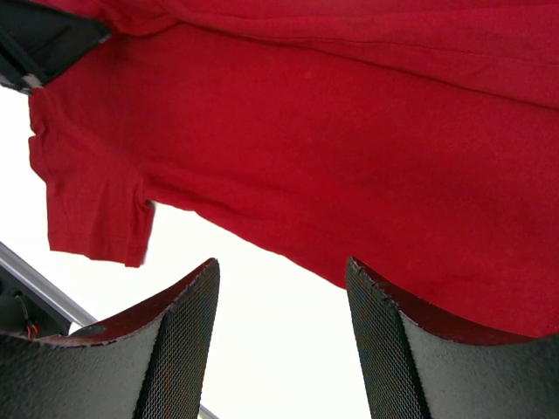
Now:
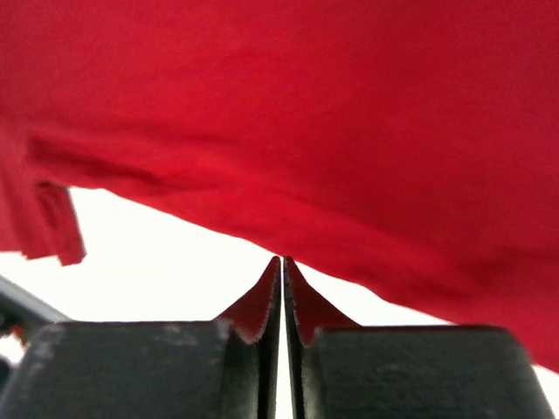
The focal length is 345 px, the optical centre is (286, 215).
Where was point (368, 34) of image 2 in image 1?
[348, 119]
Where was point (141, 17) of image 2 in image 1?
[230, 97]
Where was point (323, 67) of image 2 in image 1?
[324, 132]
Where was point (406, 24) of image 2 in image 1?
[366, 116]
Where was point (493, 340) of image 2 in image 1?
on the gripper
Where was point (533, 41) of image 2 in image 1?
[421, 129]
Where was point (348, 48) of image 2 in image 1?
[338, 124]
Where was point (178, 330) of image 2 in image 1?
on the gripper
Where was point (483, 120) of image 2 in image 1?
[402, 165]
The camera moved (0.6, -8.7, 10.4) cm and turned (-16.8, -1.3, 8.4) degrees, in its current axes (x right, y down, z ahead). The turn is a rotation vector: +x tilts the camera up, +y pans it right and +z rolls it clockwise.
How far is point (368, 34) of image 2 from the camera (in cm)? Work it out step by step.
Match in image 1: (348, 119)
Lens distortion: small
With the camera's turn undone = (348, 119) rotated by (16.8, 1.3, -8.4) degrees = (341, -14)
Parallax in y = -14 - 34 = -48 px
Pixels from centre = -14 - 215 = -229 px
Depth = (focal length * move down - pixels from centre * move ahead) / parallax = (345 * (-8.7) - (-229) * 10.4) / (-48) = (-3001.5 - (-2381.6)) / (-48) = -619.9 / (-48) = 12.9 cm
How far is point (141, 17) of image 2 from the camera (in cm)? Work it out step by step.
Match in image 1: (230, 97)
Lens distortion: small
With the camera's turn undone = (230, 97) rotated by (16.8, 1.3, -8.4) degrees = (202, -20)
Parallax in x = 202 - 141 = 61 px
Pixels from centre = 202 - 286 = -84 px
Depth = (focal length * move right - pixels from centre * move ahead) / parallax = (345 * 0.6 - (-84) * 10.4) / 61 = (207 - (-873.6)) / 61 = 1080.6 / 61 = 17.7 cm
